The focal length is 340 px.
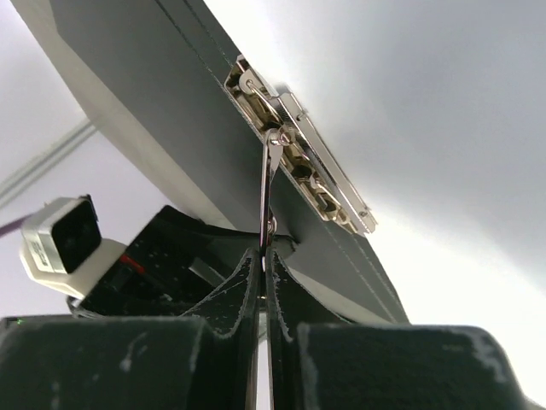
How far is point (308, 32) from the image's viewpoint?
0.089 m

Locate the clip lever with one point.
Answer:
[266,183]

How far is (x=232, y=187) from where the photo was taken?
0.282 metres

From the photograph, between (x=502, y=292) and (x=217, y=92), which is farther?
(x=217, y=92)

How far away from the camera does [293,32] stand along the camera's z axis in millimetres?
93

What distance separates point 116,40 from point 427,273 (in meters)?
0.225

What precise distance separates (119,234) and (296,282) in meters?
0.834

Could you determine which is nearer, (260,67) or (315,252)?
(260,67)

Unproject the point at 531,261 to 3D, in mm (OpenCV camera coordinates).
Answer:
(73, 15, 93)

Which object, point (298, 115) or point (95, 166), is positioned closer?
point (298, 115)

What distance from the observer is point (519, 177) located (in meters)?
0.076

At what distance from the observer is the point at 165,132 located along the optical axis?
0.305 meters

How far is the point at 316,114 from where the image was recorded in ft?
0.373

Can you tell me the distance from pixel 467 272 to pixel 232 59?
0.120m

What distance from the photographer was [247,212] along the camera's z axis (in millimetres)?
312

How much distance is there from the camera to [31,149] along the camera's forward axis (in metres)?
0.717

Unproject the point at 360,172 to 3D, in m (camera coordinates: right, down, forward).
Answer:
(0.032, -0.013, 0.122)

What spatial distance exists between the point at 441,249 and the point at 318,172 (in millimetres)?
55
